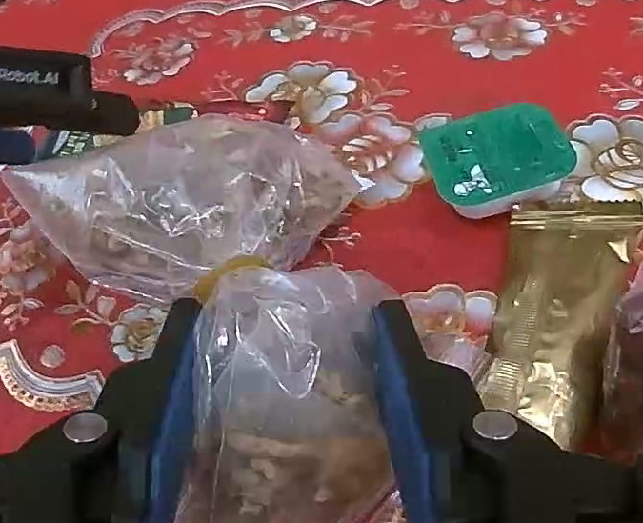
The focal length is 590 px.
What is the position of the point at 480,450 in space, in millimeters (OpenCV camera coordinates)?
(22, 27, 77)

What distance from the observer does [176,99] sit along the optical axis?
305mm

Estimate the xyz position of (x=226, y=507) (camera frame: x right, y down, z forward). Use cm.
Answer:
(-1.8, 4.8, 10.6)

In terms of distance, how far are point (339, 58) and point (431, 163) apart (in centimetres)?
11.1

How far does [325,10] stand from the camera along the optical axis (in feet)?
1.057

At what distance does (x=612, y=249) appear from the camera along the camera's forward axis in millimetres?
164

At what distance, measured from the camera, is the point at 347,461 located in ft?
0.361

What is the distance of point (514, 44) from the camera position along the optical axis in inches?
10.29

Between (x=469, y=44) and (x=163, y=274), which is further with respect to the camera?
(x=469, y=44)

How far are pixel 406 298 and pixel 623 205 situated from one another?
0.262 ft

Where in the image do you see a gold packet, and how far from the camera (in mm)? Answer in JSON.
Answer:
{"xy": [555, 329], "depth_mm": 152}

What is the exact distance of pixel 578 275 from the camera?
16.1cm

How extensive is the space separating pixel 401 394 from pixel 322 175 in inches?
2.34

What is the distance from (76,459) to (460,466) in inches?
2.05

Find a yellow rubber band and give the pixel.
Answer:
(237, 262)

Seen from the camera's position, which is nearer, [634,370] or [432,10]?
[634,370]

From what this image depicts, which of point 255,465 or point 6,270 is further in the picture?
point 6,270

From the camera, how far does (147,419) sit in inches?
3.25

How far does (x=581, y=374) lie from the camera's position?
14.5cm
